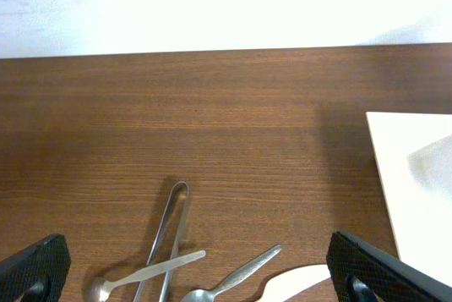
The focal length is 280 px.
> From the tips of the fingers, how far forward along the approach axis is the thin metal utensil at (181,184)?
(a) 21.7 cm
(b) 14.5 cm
a
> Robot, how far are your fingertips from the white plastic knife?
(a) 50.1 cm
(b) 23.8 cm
b
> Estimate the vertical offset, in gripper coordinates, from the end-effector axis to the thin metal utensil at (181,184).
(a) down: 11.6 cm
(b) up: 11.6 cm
a
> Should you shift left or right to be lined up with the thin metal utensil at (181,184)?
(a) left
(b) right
a
